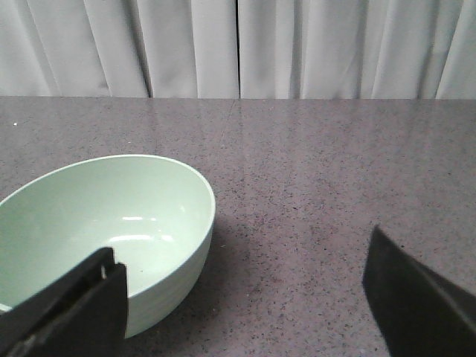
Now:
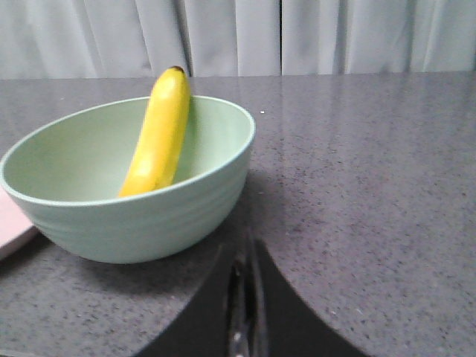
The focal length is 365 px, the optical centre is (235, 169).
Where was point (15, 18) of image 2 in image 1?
out of view
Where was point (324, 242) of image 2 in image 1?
[281, 304]
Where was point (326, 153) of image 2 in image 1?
[282, 197]
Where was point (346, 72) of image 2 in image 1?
[302, 97]
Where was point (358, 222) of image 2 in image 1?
[311, 280]
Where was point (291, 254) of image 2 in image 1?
[251, 319]
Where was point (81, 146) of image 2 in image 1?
[42, 212]
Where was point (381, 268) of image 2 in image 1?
[331, 333]
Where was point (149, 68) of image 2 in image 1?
[106, 88]
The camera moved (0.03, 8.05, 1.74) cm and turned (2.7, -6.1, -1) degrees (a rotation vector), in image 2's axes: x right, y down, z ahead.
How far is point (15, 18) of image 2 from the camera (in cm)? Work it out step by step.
Match in image 1: out of view, so can't triangulate
Depth ≈ 81.7 cm
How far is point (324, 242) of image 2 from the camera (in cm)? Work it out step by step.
Match in image 1: (281, 304)
Lens distortion: small
Corrected for the turn = (281, 304) rotated by (-2.7, 6.1, 1) degrees = (320, 328)
Parallax in y = 328 - 242 = 86 px
Pixels from centre = 328 - 169 = 159 px
Depth = (focal length × move down - pixels from centre × move ahead) / parallax = (365 × 8.05 - 159 × 1.74) / 86 = (2938.25 - 276.66) / 86 = 2661.59 / 86 = 30.9 cm
